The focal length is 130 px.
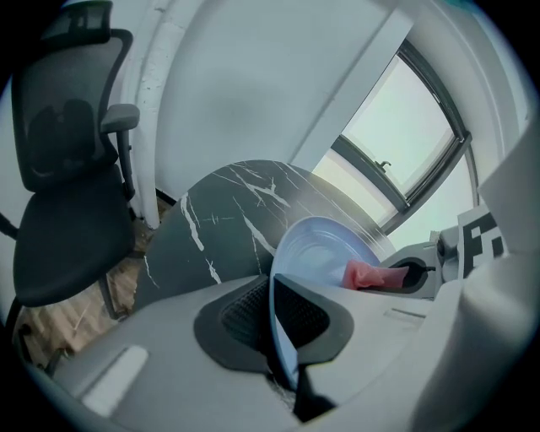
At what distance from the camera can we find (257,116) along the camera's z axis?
1.368 ft

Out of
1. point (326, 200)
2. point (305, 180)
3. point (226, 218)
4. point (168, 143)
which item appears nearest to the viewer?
point (226, 218)

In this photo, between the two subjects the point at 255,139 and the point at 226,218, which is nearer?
the point at 226,218

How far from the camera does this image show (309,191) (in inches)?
13.27

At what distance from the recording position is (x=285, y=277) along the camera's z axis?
100mm

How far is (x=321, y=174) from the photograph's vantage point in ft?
2.643

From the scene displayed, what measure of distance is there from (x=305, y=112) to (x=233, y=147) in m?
0.325

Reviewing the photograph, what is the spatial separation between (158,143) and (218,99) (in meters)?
0.459

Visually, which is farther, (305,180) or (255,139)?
(255,139)

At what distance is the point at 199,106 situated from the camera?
0.415 metres

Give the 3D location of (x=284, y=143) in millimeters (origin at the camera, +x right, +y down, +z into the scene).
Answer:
(65, -275, 461)

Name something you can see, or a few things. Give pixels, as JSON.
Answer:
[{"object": "window", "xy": [405, 136]}]

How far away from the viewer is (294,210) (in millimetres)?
231

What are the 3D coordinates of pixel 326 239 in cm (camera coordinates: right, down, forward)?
(9.1, 4.1, 18.5)

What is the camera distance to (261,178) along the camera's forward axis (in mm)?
261

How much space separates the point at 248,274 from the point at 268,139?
1.629 ft

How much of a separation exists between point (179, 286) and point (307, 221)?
15.4cm

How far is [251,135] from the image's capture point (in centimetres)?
46.8
